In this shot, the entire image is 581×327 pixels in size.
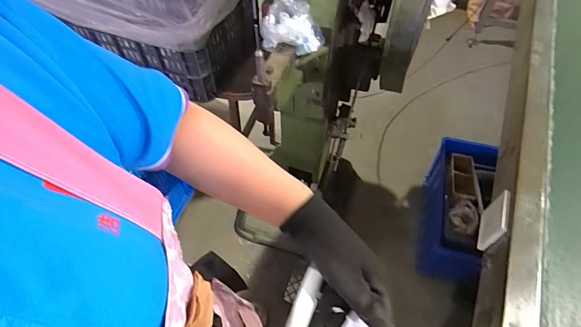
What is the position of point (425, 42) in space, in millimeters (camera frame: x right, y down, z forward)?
(874, -780, 2260)

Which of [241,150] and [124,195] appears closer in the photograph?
[124,195]

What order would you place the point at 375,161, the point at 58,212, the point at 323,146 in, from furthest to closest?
the point at 375,161 > the point at 323,146 > the point at 58,212

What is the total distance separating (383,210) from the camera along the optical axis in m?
1.67

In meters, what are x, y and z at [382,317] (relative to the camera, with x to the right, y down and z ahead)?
(0.082, 0.138, 0.304)

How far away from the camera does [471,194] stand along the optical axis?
4.636ft

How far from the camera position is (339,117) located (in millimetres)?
1291

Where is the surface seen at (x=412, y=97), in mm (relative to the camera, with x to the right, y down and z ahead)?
(747, -402, 2123)

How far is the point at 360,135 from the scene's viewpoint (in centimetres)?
196.3

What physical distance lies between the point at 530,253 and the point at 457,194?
922 mm

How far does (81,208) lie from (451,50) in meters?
2.55

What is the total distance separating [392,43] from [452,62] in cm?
166.2

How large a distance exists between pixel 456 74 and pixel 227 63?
69.89 inches

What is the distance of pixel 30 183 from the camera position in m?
0.17

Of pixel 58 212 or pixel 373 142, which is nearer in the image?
pixel 58 212

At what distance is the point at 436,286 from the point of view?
1419mm

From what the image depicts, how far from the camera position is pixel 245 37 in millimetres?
1049

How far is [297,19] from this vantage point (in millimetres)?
805

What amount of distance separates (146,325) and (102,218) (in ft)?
0.21

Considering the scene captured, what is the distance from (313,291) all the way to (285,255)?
1.14m

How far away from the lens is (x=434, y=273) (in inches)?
56.19

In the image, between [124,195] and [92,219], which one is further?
[124,195]

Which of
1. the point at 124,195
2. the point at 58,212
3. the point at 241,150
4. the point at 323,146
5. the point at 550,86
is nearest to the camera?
the point at 58,212
